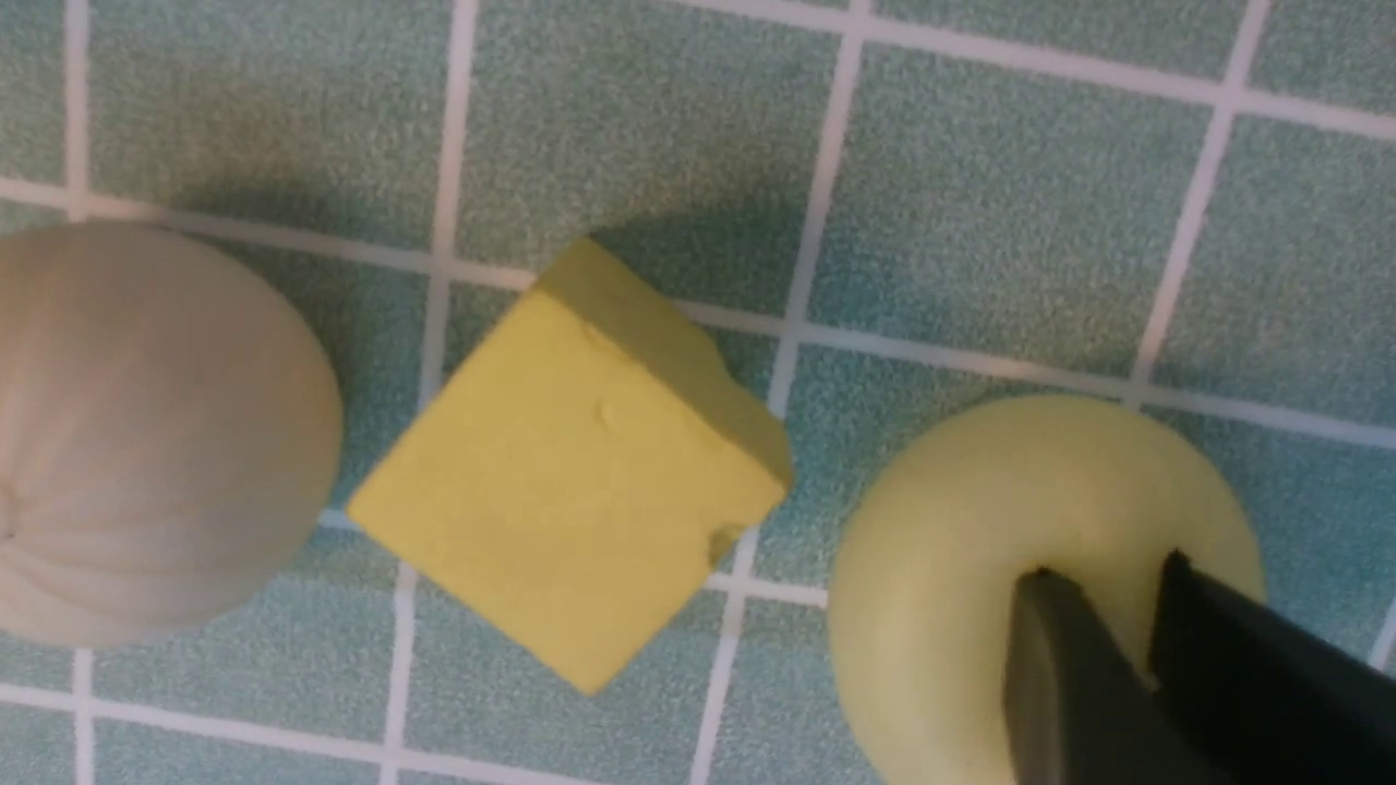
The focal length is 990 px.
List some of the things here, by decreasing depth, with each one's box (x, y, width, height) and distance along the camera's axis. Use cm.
yellow potato: [829, 396, 435, 389], 11.4 cm
yellow cheese block: [347, 240, 446, 455], 10.4 cm

